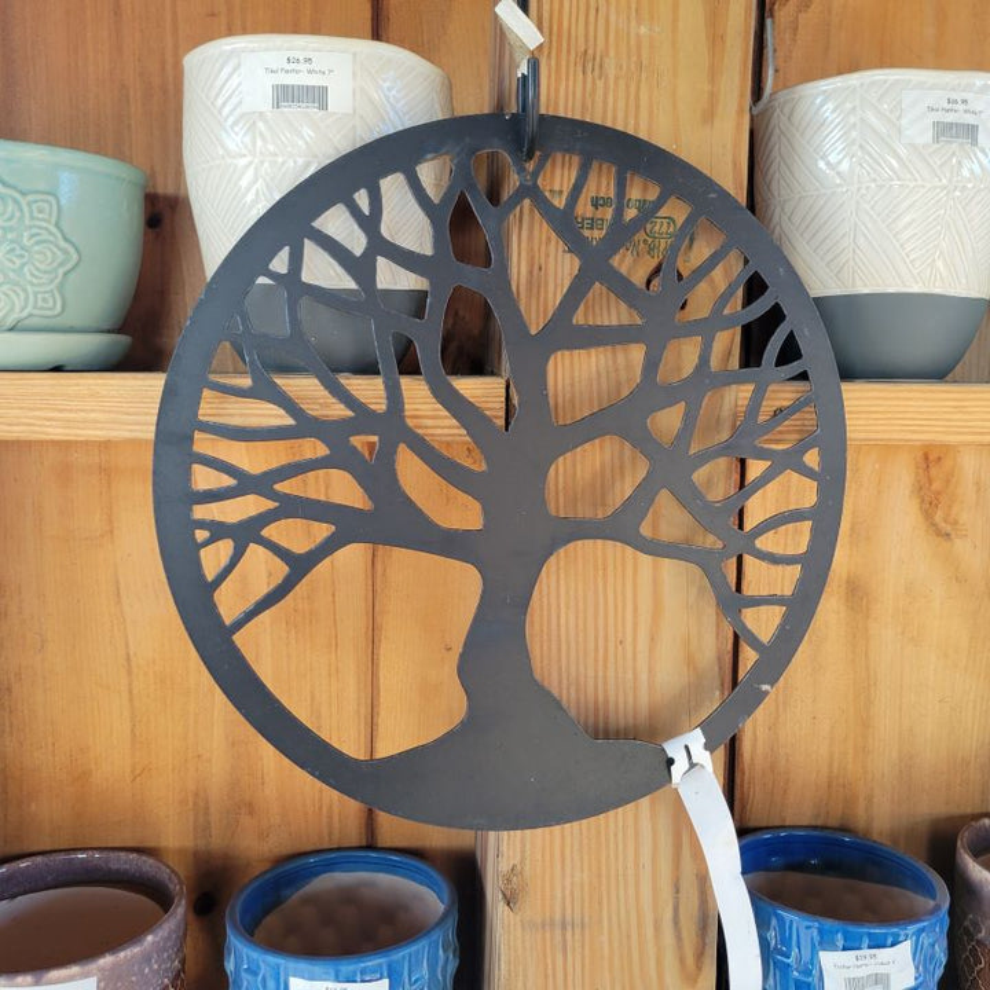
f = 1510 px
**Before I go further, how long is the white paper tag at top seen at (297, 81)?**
close to 6 centimeters

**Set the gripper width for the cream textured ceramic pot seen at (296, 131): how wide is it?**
The cream textured ceramic pot seen at (296, 131): about 16 centimeters.

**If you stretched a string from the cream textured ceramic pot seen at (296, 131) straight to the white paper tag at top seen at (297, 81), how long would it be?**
I'd say 3 centimeters.

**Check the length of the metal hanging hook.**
It measures roughly 6 centimeters.

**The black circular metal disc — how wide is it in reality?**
My estimate is 40 centimeters.

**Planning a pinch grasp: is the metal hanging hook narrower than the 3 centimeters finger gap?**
Yes.

